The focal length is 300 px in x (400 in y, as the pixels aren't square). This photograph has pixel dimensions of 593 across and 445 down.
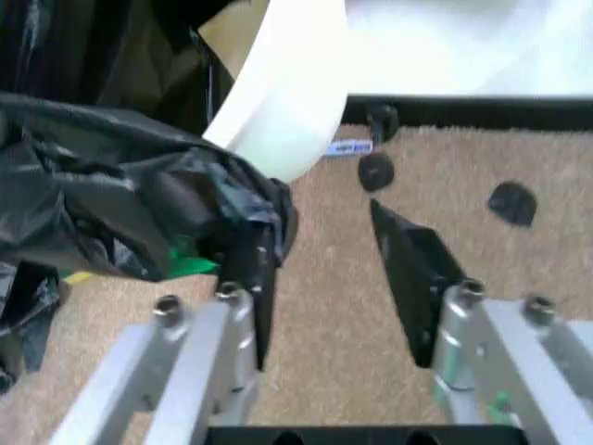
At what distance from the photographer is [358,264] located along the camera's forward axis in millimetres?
475

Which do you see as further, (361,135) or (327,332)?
(361,135)

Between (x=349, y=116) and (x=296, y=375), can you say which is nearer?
(x=296, y=375)

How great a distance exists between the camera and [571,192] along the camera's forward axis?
0.454 meters

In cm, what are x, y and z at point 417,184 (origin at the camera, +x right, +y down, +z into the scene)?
(21.5, -5.1, 51.5)

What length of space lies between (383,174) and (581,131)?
324 millimetres

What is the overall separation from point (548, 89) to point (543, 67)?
36mm

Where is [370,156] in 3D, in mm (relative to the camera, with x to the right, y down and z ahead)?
(144, -95, 556)

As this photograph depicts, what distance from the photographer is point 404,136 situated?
0.559 meters

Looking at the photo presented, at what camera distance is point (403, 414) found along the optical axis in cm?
37.5

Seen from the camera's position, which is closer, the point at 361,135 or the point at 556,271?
the point at 556,271

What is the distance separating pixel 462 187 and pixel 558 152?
0.518ft

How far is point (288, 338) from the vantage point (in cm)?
44.7

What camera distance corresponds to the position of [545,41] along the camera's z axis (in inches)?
16.40

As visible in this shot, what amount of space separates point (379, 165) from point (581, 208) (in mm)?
299

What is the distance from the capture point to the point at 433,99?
1.706 ft

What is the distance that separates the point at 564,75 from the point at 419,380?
1.326ft

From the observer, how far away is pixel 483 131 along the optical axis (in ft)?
1.730

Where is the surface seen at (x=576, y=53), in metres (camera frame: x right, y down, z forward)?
(0.401, -0.180, 0.418)

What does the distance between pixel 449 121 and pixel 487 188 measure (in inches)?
4.51

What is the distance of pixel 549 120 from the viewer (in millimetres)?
491
